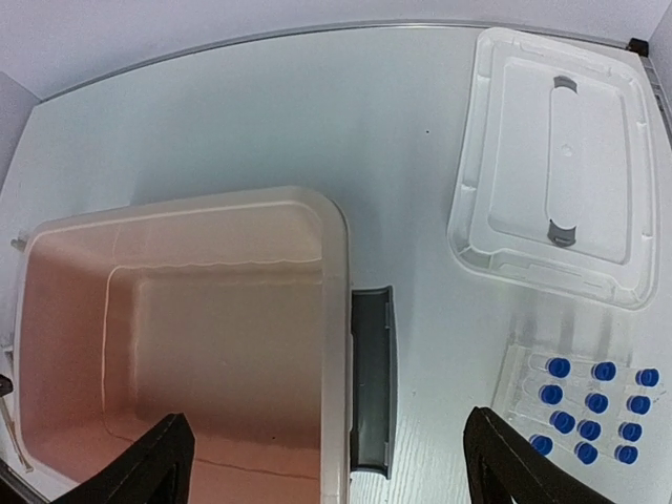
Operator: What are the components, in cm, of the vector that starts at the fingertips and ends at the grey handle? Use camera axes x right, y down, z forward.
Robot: (2.1, 1.0, 7.7)
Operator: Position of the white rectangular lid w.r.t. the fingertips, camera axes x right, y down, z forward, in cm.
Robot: (21.4, -14.5, 21.0)
